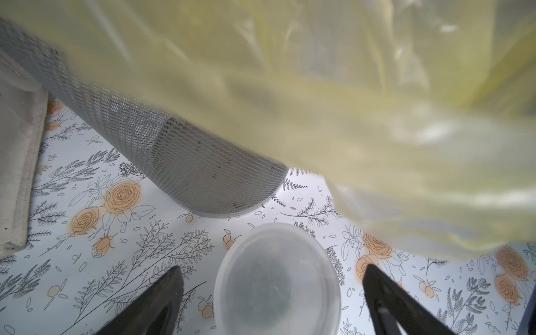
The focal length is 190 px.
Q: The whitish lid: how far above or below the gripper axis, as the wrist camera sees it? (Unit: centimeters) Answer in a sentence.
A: In the gripper's frame, the whitish lid sits relative to its pointing line, up or down, at 0.8 cm down.
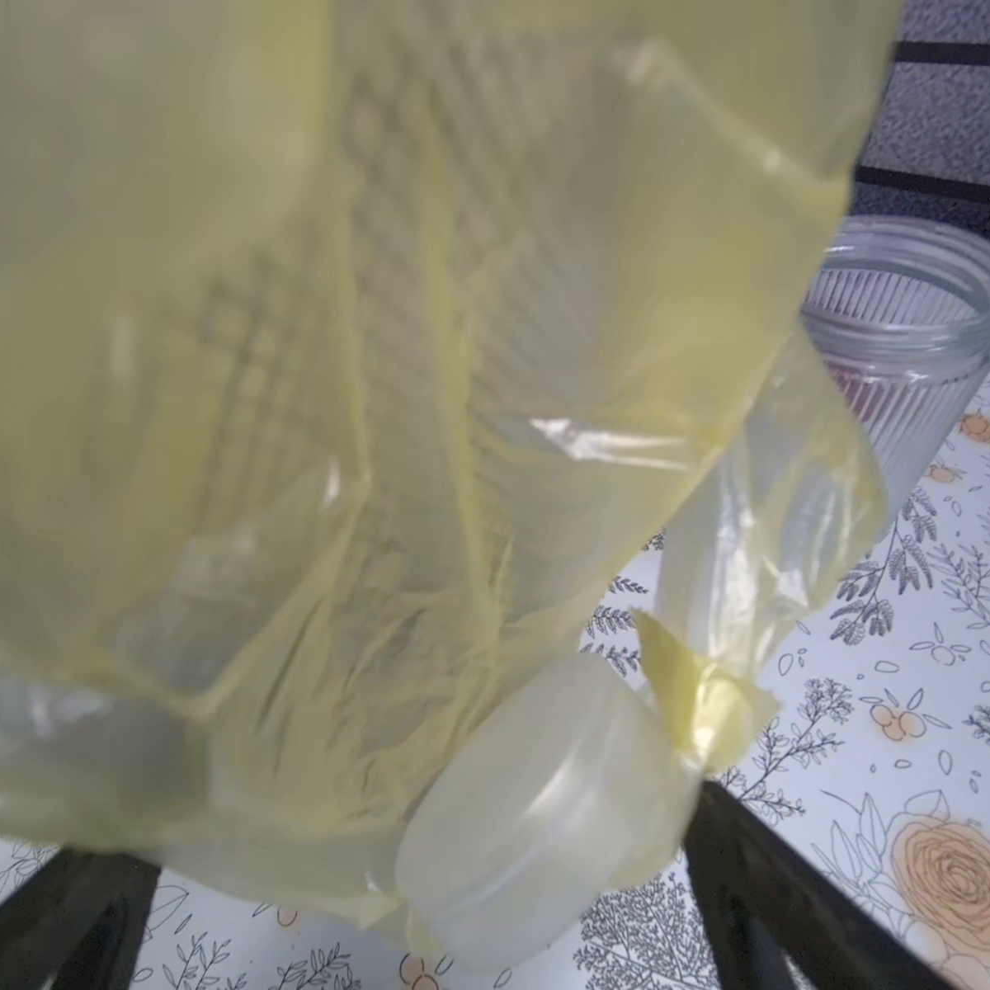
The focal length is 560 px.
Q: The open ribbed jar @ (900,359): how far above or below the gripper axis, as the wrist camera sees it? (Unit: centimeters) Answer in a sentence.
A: In the gripper's frame, the open ribbed jar @ (900,359) sits relative to its pointing line, up or down, at 4.3 cm up.
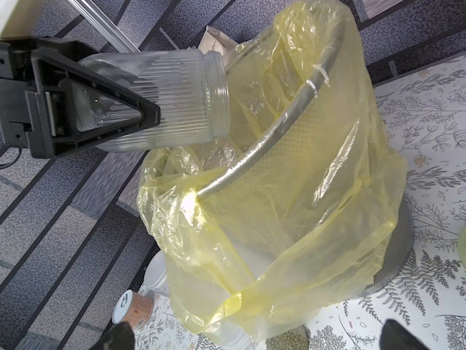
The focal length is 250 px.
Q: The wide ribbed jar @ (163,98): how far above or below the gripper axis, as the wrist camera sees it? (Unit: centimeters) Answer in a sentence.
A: In the gripper's frame, the wide ribbed jar @ (163,98) sits relative to its pointing line, up or down, at 6.1 cm up.
